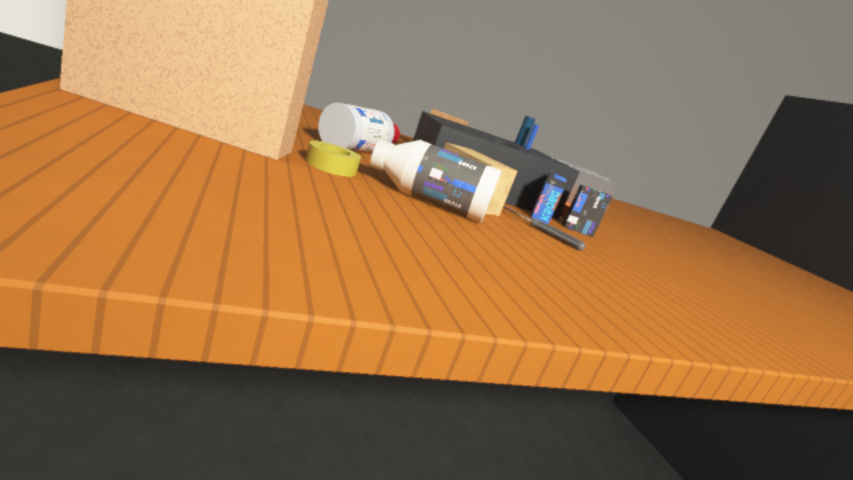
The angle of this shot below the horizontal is 18 degrees.
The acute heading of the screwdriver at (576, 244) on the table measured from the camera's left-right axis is 42 degrees.
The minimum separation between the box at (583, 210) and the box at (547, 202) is 0.02 m.
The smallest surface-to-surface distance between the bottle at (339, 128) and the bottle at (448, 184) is 0.07 m.
